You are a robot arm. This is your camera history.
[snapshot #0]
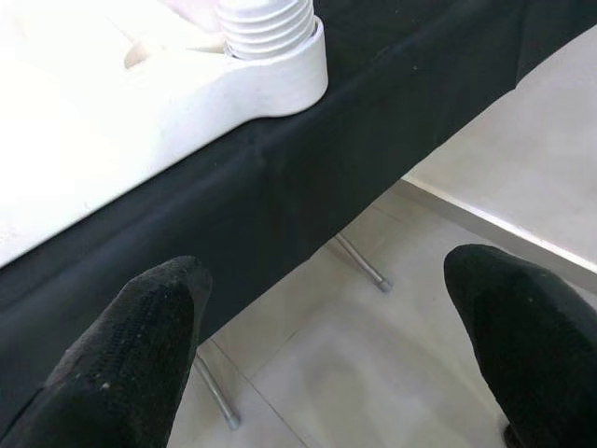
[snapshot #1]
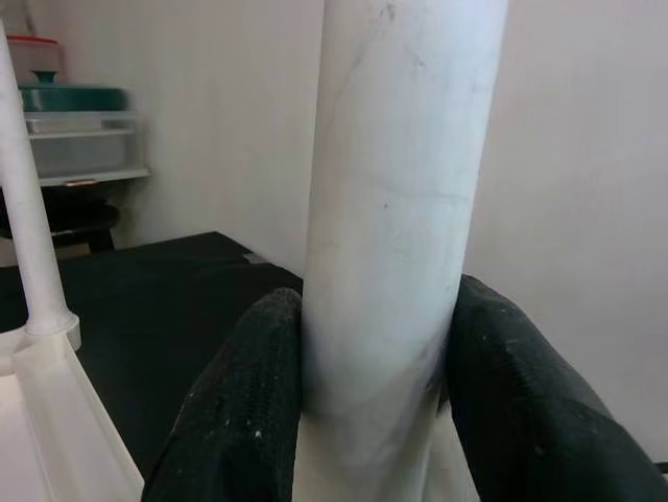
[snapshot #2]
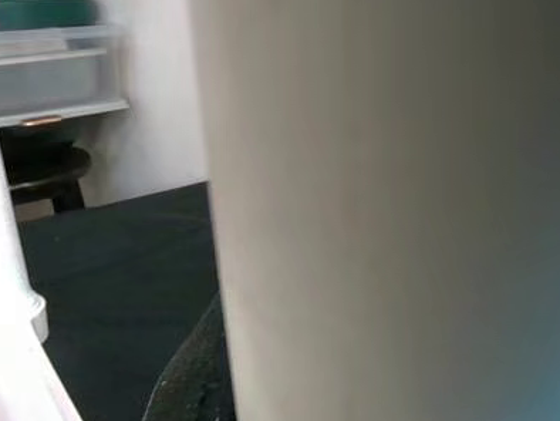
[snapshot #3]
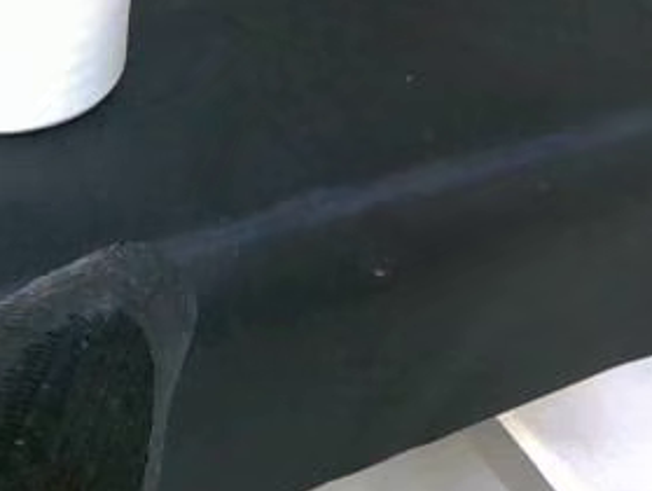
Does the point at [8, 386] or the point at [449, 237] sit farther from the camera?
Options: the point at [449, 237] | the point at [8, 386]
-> the point at [449, 237]
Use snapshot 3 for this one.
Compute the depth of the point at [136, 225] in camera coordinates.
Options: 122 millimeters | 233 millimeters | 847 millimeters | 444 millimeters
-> 233 millimeters
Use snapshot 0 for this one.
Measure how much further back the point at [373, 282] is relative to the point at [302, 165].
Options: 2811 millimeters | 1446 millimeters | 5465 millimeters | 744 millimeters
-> 744 millimeters
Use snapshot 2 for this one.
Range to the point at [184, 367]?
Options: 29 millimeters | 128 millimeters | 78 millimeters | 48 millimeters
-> 78 millimeters
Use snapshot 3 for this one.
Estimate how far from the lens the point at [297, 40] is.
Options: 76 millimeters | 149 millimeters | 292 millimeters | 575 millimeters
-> 292 millimeters
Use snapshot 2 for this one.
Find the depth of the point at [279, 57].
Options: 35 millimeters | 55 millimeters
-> 55 millimeters
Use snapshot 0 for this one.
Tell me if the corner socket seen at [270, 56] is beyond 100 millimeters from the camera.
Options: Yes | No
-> Yes
